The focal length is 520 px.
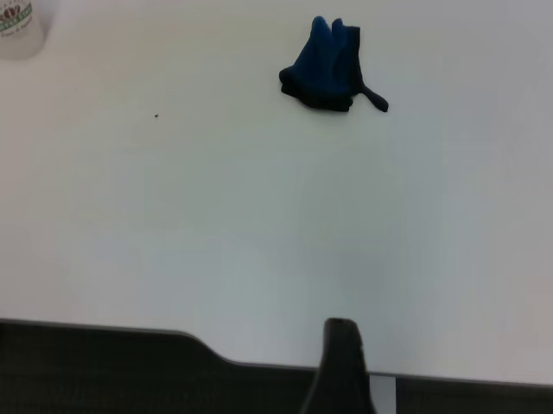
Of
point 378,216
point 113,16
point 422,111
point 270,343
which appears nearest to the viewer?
point 270,343

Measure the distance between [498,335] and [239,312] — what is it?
246mm

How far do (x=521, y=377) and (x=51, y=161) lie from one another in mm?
522

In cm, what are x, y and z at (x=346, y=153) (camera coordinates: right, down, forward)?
(8.4, -6.4, 58.5)

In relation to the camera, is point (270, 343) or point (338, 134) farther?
point (338, 134)

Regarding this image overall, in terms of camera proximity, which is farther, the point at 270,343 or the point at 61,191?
the point at 61,191

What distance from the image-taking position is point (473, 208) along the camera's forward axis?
0.556 meters

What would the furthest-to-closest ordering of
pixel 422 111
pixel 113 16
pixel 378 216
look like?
1. pixel 113 16
2. pixel 422 111
3. pixel 378 216

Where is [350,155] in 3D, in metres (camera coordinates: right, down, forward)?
(0.087, -0.062, 0.584)

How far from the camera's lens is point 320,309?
20.10 inches

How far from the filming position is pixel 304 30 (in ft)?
2.165

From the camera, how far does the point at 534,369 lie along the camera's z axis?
486mm

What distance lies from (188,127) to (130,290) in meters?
0.198

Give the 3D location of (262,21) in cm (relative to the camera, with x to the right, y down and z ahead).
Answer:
(-1.2, -24.1, 66.7)

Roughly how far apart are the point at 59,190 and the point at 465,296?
43.2 cm

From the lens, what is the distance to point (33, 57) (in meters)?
0.643

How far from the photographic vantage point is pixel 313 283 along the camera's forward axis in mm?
522

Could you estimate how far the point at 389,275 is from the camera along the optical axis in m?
0.525

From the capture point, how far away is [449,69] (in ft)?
2.079

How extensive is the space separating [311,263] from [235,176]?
0.422 feet

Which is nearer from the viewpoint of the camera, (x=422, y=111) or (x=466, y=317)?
(x=466, y=317)

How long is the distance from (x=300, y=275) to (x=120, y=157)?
0.785 ft

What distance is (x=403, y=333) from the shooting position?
50.0 cm
